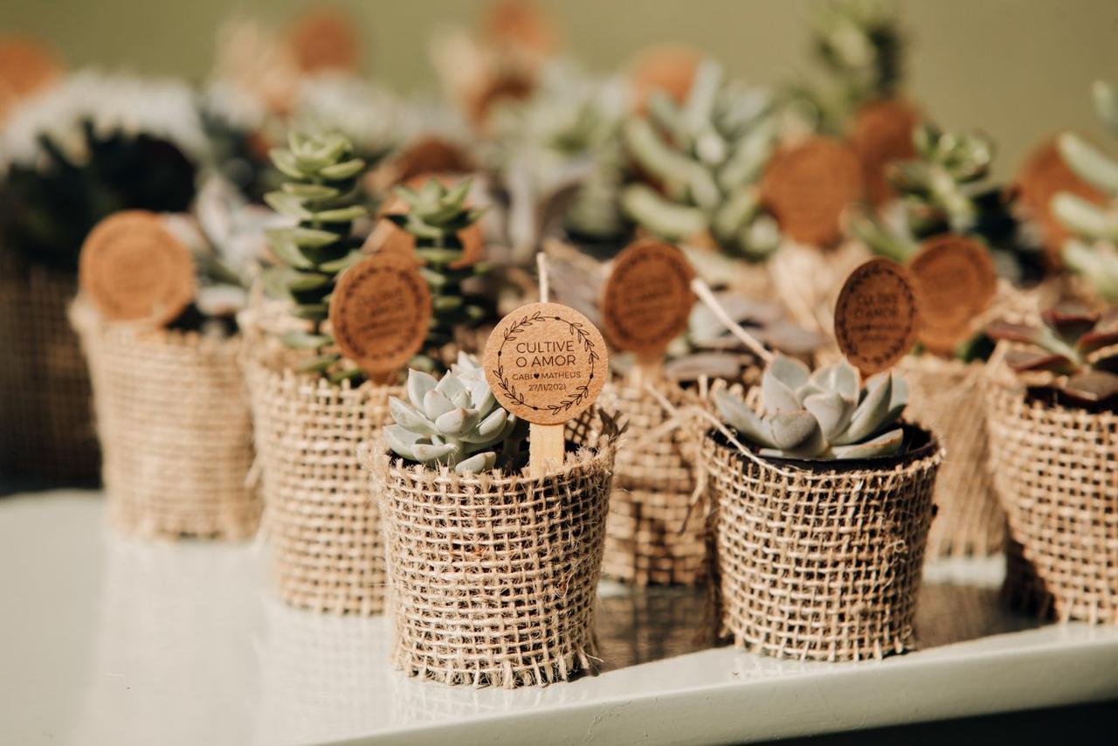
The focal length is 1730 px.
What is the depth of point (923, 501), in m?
0.496
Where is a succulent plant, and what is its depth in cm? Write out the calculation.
Location: (314, 239)
Edges: (312, 371), (316, 134)
Size in pixels = sqrt((316 - 312)**2 + (371 - 134)**2) = 237 px
True size ~ 7.3 cm
Distance = focal length * true size / size in pixels = 1730 * 7.3 / 237 = 53.3 cm
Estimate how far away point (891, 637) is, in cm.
50.1
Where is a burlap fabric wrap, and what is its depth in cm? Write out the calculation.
Location: (494, 569)
Edges: (405, 671), (606, 443)
Size in pixels = sqrt((606 - 405)**2 + (671 - 443)**2) = 304 px
True size ~ 8.4 cm
Distance = focal length * true size / size in pixels = 1730 * 8.4 / 304 = 47.8 cm
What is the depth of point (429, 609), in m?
0.482
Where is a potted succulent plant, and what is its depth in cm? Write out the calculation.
Location: (955, 369)
Edges: (945, 134), (969, 554)
Size in pixels = sqrt((969 - 945)**2 + (554 - 134)**2) = 421 px
True size ~ 14.6 cm
Distance = focal length * true size / size in pixels = 1730 * 14.6 / 421 = 60.0 cm
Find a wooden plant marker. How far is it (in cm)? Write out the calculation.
Location: (545, 372)
Edges: (540, 256), (545, 473)
Size in pixels = sqrt((545 - 540)**2 + (473 - 256)**2) = 217 px
True size ~ 5.9 cm
Distance = focal length * true size / size in pixels = 1730 * 5.9 / 217 = 47.0 cm
